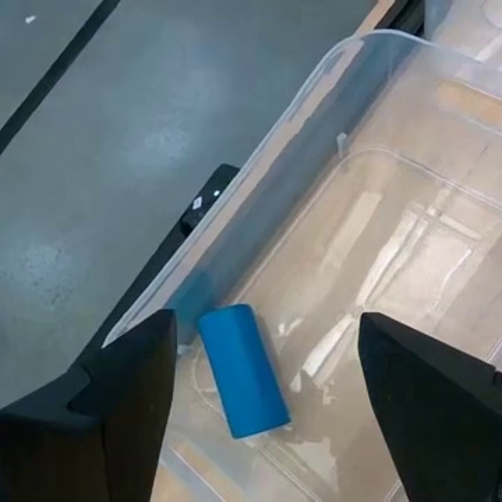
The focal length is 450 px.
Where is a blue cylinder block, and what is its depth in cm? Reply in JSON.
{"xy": [243, 368], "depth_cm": 21.6}
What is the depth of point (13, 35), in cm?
173.0
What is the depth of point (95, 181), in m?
1.424
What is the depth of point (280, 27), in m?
1.374
